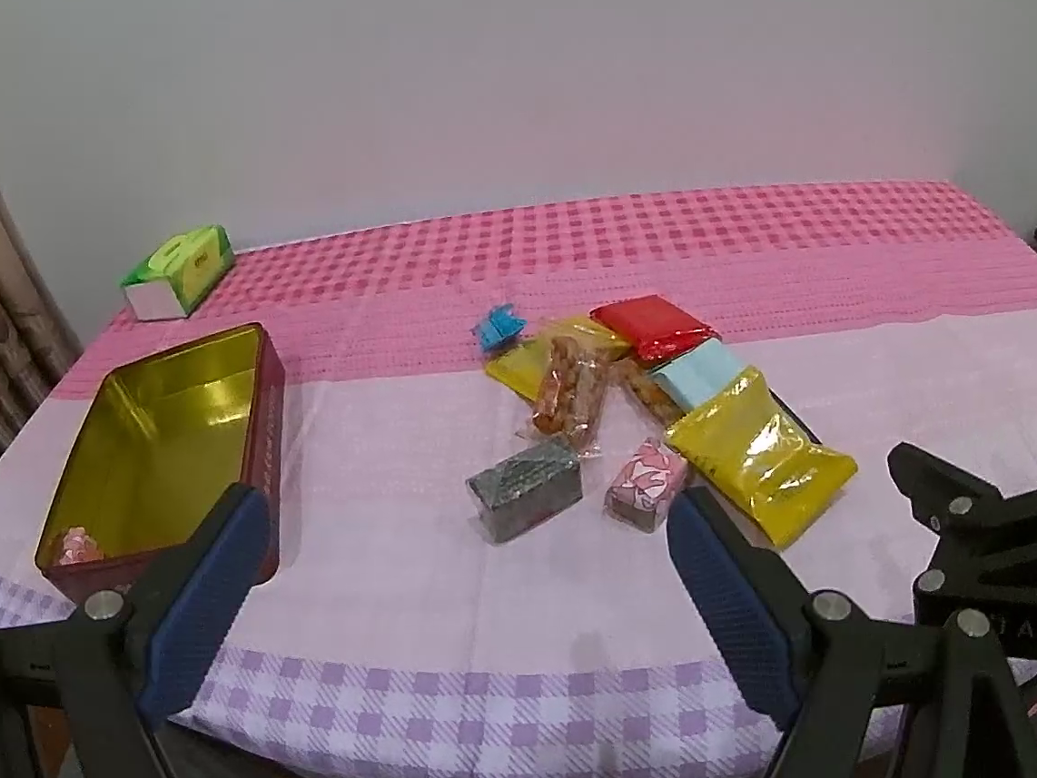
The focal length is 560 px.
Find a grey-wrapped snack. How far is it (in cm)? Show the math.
Pixel: (539, 480)
Endpoints: (480, 513), (579, 462)
Size in pixels = √((579 - 480)² + (513 - 462)²) = 111 px
Physical size ≈ 6.1 cm
Distance = focal length · physical size / size in pixels = 560 · 6.1 / 111 = 30.8 cm
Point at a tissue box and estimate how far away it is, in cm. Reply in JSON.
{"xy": [182, 271], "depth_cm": 61.0}
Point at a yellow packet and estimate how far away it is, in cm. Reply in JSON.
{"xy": [736, 439], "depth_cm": 28.5}
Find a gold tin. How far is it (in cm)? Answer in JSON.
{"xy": [182, 423], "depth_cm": 45.4}
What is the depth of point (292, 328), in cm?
54.5
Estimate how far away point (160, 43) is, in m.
0.581
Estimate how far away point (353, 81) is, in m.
0.600
